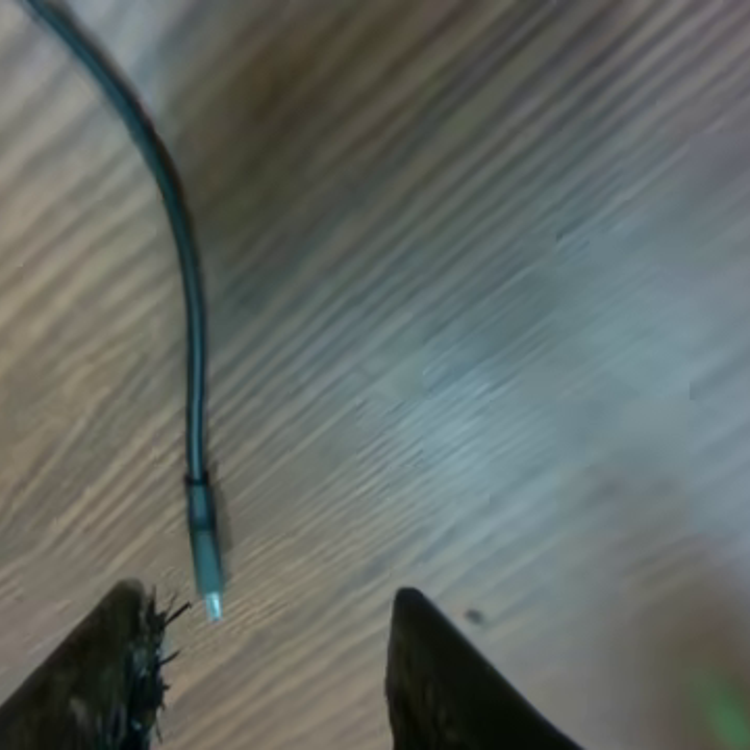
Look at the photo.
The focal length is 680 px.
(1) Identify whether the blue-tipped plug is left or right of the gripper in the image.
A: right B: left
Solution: B
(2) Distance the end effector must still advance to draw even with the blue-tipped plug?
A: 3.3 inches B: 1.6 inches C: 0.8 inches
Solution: A
